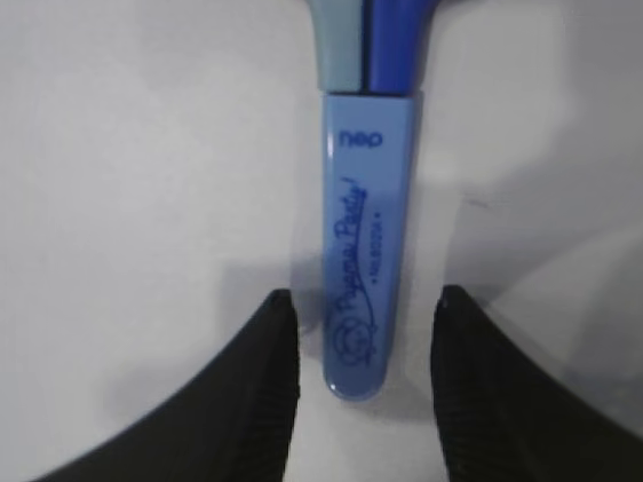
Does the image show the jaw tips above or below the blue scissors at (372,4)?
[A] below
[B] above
A
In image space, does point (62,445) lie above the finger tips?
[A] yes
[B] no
B
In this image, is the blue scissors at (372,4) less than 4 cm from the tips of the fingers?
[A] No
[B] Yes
A
